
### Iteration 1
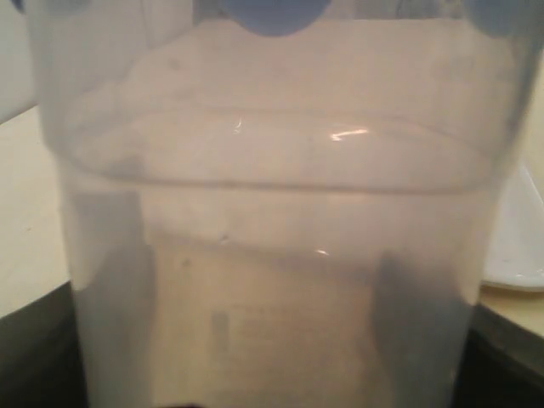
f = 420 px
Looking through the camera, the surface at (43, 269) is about 9.7 inches away.

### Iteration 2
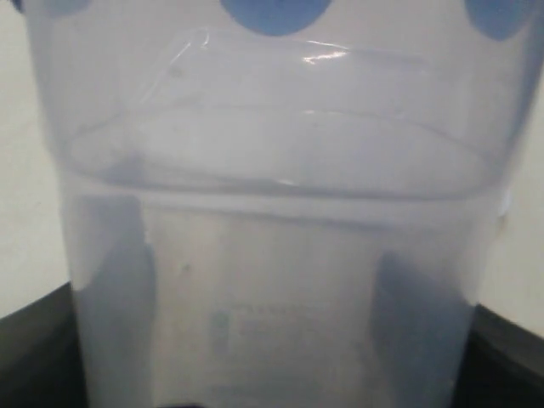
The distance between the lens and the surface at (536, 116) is 11.8 inches.
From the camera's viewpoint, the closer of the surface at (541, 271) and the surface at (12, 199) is the surface at (541, 271).
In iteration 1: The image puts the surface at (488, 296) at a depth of 8.4 inches.
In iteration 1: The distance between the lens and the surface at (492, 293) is 8.4 inches.
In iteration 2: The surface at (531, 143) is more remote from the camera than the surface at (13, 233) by 2.2 inches.
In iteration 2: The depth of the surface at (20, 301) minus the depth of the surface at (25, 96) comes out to -4.8 inches.
